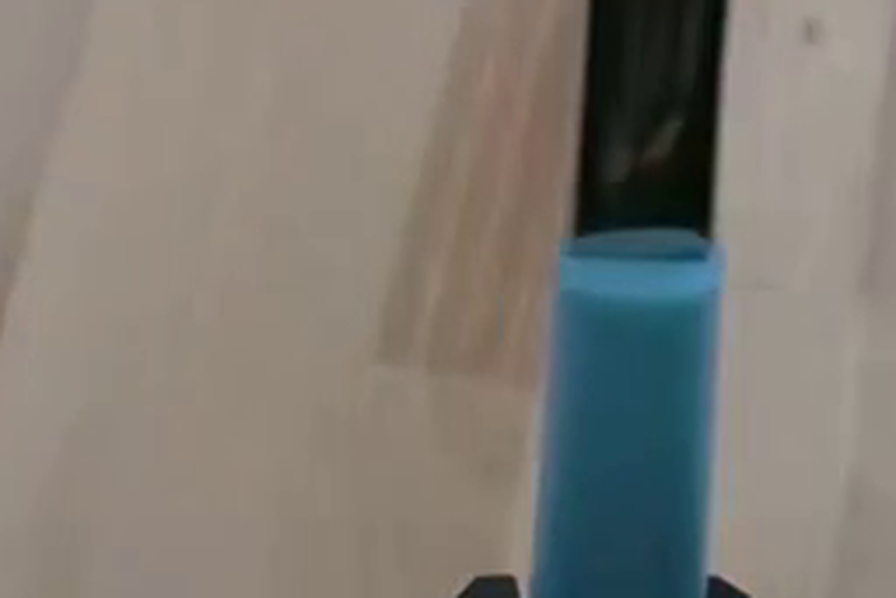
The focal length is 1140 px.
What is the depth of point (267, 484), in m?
0.18
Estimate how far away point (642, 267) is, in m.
0.07
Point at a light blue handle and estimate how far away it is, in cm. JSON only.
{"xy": [621, 564], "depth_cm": 7.8}
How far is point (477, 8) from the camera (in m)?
0.19
